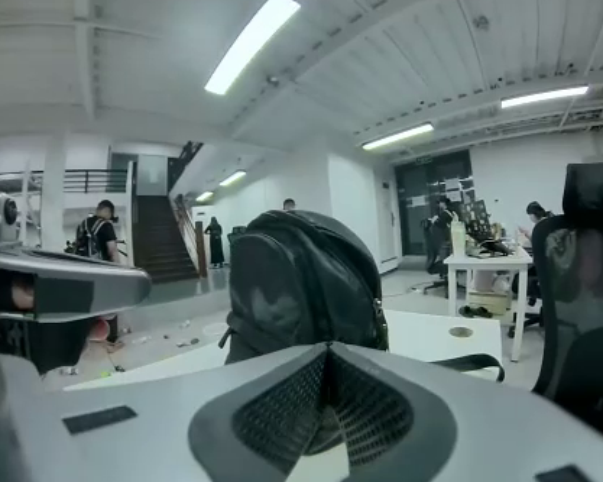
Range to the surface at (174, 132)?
279 cm
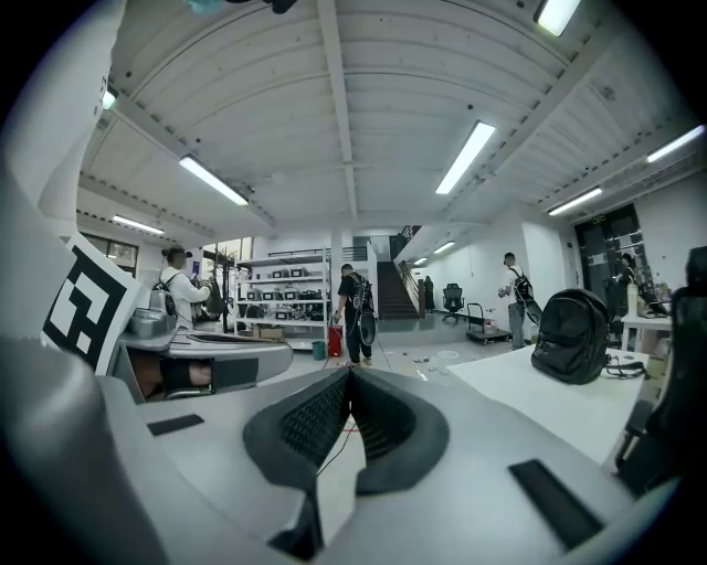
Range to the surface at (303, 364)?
245 cm
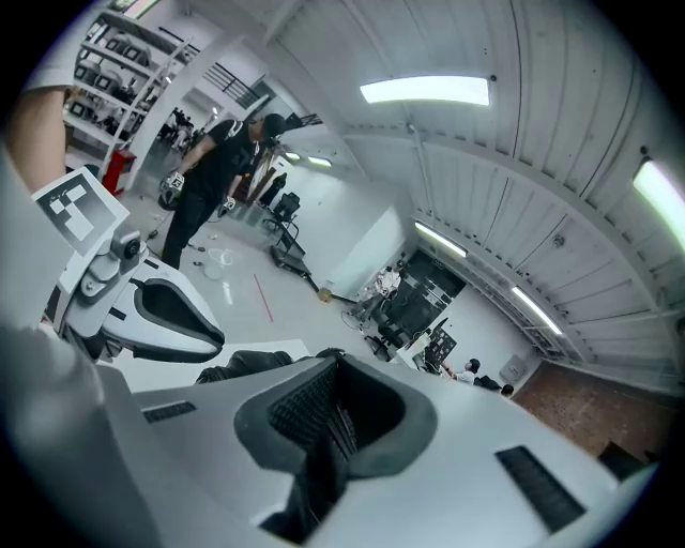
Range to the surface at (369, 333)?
349 cm
